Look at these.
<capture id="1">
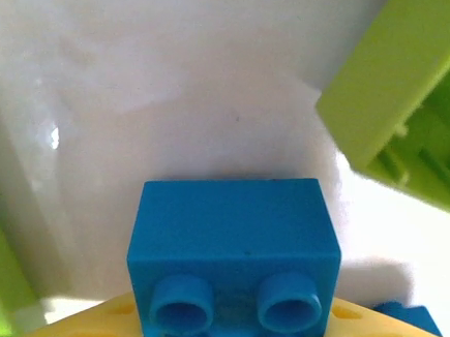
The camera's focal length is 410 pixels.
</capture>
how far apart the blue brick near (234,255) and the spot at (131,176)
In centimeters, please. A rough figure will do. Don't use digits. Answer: Three centimetres
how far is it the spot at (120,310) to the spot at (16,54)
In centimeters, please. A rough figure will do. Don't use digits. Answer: Five centimetres
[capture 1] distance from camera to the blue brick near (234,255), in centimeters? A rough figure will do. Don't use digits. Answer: Six centimetres
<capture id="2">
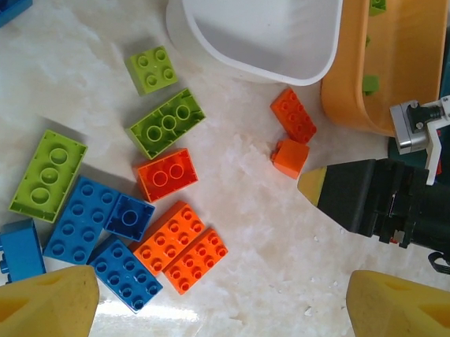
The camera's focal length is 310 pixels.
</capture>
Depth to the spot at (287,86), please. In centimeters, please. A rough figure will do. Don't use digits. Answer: Thirty-six centimetres
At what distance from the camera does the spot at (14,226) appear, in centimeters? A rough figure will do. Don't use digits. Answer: Twenty-two centimetres
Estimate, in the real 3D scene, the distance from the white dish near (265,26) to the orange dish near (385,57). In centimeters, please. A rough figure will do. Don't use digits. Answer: Twenty-one centimetres
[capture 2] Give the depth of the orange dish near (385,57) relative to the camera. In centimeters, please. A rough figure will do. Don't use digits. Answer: Forty-four centimetres
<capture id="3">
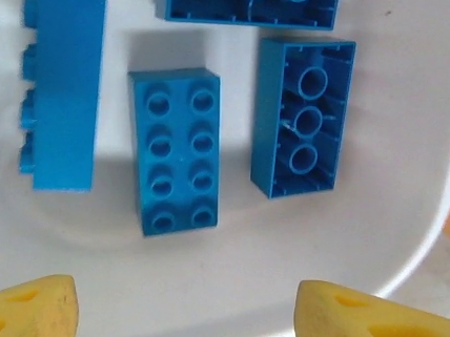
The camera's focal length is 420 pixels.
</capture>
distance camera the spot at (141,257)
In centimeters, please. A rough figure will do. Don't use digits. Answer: Eighteen centimetres
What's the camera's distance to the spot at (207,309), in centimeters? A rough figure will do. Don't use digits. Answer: Sixteen centimetres
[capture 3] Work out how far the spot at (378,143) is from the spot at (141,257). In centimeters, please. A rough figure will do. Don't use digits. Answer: Eleven centimetres
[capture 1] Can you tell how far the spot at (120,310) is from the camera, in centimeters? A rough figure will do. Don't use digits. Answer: Eight centimetres
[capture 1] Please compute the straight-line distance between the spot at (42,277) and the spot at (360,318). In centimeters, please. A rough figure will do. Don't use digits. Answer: Seven centimetres
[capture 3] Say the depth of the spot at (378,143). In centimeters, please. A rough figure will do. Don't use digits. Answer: Seventeen centimetres
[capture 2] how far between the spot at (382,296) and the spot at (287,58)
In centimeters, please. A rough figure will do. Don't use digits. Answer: Thirty centimetres
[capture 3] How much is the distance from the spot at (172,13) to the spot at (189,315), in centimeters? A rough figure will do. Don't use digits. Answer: Eleven centimetres
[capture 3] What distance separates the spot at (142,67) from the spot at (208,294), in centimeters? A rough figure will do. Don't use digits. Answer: Nine centimetres
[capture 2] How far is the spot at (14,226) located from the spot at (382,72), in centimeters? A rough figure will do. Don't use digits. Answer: Forty-seven centimetres
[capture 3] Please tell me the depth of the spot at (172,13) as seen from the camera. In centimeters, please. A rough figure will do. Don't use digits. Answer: Fourteen centimetres
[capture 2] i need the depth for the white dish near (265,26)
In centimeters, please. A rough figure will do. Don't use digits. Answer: Thirty-three centimetres
